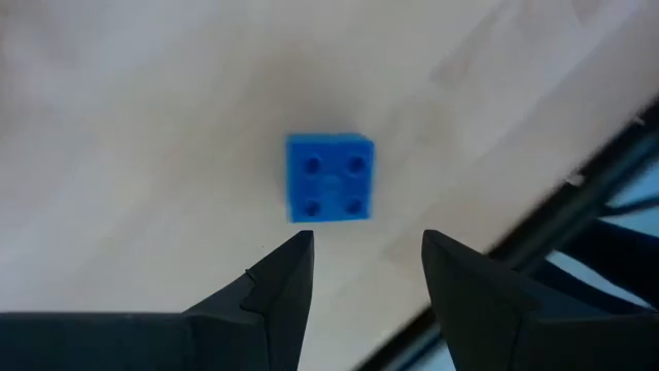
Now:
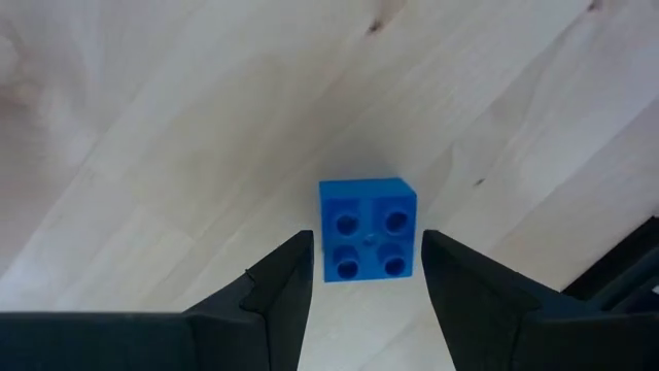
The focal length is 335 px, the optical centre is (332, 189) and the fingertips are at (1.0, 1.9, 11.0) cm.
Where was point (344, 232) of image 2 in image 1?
[309, 176]
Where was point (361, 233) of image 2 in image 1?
[325, 179]
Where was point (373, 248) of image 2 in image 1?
[335, 191]
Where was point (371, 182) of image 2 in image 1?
[333, 136]
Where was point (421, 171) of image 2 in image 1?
[375, 126]
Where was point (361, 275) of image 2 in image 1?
[325, 215]
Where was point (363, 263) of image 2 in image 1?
[326, 203]
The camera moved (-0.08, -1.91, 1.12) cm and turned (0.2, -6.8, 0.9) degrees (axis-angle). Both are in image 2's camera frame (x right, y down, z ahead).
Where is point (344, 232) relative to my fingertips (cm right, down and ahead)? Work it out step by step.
Match in image 1: (309, 176)
Lens distortion: small
Corrected for the turn = (309, 176) rotated by (-0.2, 6.8, -0.9) degrees = (349, 177)
Disparity in y = 177 - 232 = -55 px
Pixels from centre = 177 - 189 = -12 px
Depth = (focal length · move down - pixels from centre · move ahead) / disparity = (335 · (-1.91) - (-12) · 1.12) / (-55) = (-639.85 - (-13.44)) / (-55) = -626.41 / (-55) = 11.4 cm
Right of the camera = (x - centre x) · depth / focal length = (344 - 332) · 11.4 / 335 = 0.4 cm
Down from the camera = (y - centre y) · depth / focal length = (232 - 189) · 11.4 / 335 = 1.5 cm
From the fingertips = (right, down, depth) - fingertips = (0.4, 1.5, 11.4) - (1.0, 1.9, 11.0) = (-0.6, -0.4, 0.4) cm
If I closed now, would that point be between the fingertips? maybe
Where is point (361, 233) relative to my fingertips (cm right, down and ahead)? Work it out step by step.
Match in image 1: (325, 179)
Lens distortion: small
Corrected for the turn = (325, 179) rotated by (-0.2, 6.8, -0.9) degrees = (365, 180)
Disparity in y = 180 - 233 = -53 px
Pixels from centre = 180 - 189 = -9 px
Depth = (focal length · move down - pixels from centre · move ahead) / disparity = (335 · (-1.91) - (-9) · 1.12) / (-53) = (-639.85 - (-10.08)) / (-53) = -629.77 / (-53) = 11.9 cm
Right of the camera = (x - centre x) · depth / focal length = (361 - 332) · 11.9 / 335 = 1.0 cm
Down from the camera = (y - centre y) · depth / focal length = (233 - 189) · 11.9 / 335 = 1.6 cm
From the fingertips = (right, down, depth) - fingertips = (1.0, 1.6, 11.9) - (1.0, 1.9, 11.0) = (0.0, -0.3, 0.9) cm
If I closed now, would that point be between the fingertips? maybe
